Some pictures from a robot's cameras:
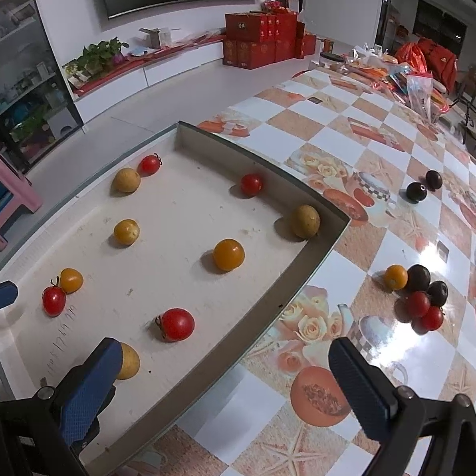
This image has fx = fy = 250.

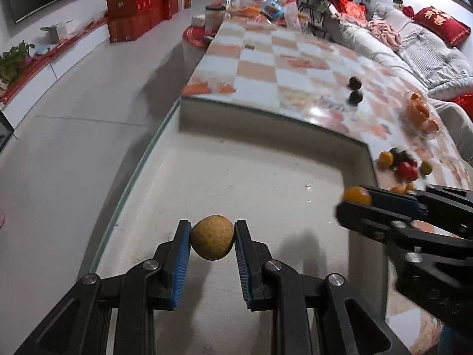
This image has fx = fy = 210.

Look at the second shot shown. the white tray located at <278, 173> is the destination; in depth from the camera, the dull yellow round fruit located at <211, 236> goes farther
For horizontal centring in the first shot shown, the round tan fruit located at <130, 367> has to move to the right.
